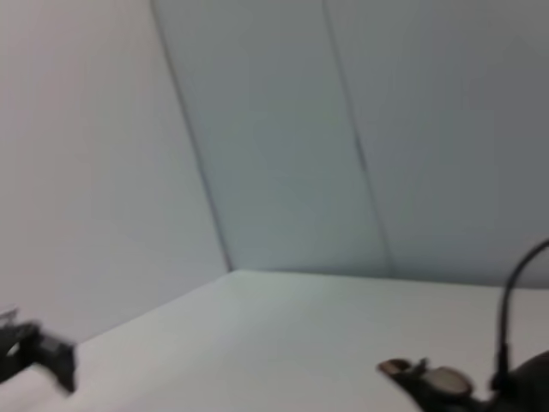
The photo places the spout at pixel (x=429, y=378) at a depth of 281 mm.
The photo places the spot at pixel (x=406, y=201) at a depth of 681 mm.
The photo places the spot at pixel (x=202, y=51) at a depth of 886 mm.
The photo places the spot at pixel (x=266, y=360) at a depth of 574 mm.
